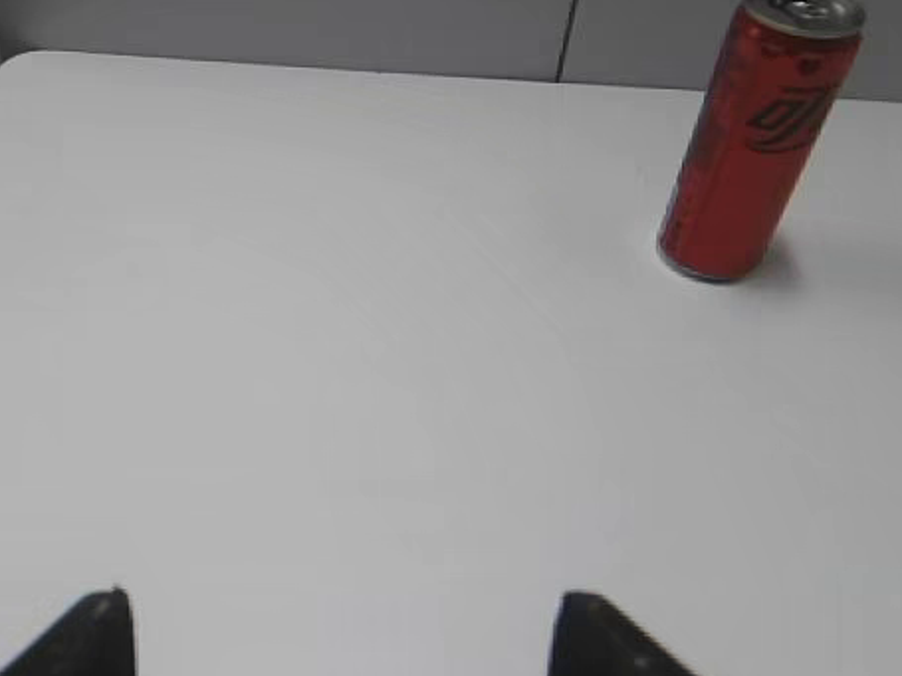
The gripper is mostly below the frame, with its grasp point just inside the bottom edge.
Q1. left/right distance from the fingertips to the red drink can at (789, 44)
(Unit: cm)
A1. 20.1cm right

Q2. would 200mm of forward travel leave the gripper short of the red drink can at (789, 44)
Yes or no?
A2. Yes

